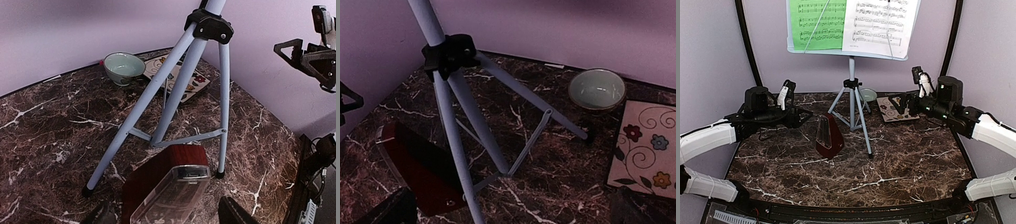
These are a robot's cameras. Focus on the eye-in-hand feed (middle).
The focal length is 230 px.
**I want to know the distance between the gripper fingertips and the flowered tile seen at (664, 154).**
15.2 inches away.

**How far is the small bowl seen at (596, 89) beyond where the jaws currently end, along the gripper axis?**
Around 14.7 inches to go.

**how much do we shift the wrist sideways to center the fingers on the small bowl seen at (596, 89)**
About 7.2 inches to the right, I think.

